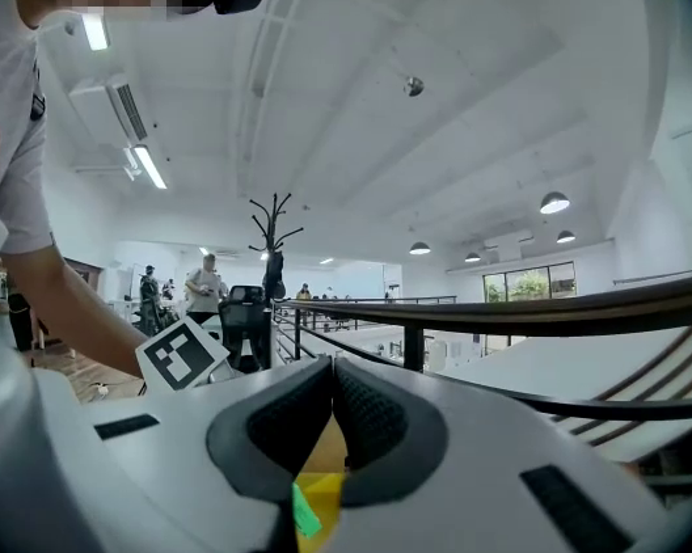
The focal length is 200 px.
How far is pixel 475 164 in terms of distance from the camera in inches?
151.67

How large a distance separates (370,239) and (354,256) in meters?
0.836

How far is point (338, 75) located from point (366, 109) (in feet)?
2.576

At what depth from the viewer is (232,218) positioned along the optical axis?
4778 millimetres

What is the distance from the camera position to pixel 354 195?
5261 mm

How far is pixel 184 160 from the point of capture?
2.948 m

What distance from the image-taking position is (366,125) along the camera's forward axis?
2.999 metres

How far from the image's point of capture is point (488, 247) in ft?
22.319

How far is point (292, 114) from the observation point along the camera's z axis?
2.617 meters

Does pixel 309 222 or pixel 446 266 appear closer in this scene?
pixel 309 222

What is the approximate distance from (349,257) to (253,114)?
4.790 m

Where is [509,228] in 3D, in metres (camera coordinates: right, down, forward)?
(6.060, -1.619, 6.103)

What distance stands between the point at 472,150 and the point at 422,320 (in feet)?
15.592

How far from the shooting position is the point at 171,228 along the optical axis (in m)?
4.059

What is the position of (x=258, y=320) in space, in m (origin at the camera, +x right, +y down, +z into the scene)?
(-1.034, 0.542, 2.223)

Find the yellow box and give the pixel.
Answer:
(323, 493)

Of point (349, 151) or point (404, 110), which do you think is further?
point (349, 151)

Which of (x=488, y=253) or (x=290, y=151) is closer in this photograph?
(x=290, y=151)
